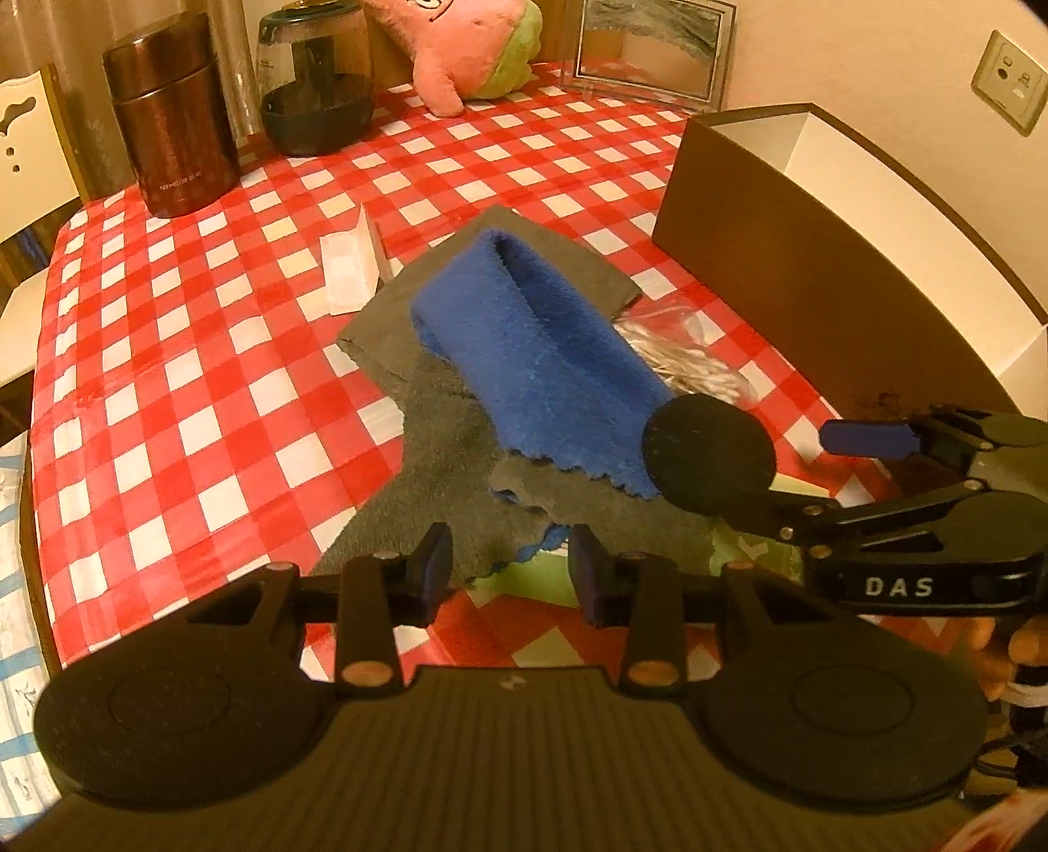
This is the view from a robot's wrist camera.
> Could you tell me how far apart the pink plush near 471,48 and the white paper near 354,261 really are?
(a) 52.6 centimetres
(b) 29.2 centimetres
(b)
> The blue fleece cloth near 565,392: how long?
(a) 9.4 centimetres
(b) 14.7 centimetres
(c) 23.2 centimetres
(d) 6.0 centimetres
(b)
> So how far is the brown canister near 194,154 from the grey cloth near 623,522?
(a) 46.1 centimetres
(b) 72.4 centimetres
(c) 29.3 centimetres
(a)
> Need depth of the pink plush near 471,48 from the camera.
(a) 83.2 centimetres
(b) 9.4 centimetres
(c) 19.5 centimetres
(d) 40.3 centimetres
(d)
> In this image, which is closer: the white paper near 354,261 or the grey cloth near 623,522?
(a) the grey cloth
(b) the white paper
(a)
